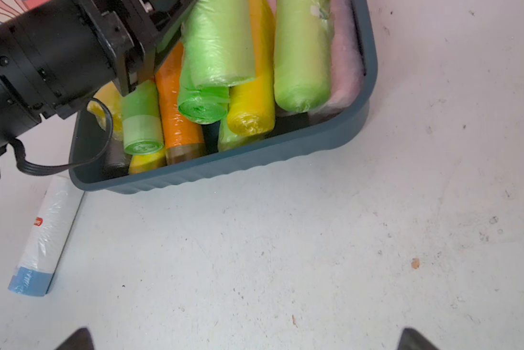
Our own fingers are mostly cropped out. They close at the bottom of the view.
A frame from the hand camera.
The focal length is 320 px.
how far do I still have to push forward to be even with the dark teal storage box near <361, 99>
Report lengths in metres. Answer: 0.180 meters
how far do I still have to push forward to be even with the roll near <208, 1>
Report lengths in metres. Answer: 0.197 meters
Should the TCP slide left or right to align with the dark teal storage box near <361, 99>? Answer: right
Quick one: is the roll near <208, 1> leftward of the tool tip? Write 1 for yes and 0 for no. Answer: 1
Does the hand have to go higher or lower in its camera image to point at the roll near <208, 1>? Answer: up
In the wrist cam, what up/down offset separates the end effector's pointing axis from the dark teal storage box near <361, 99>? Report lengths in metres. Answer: up 0.018 meters
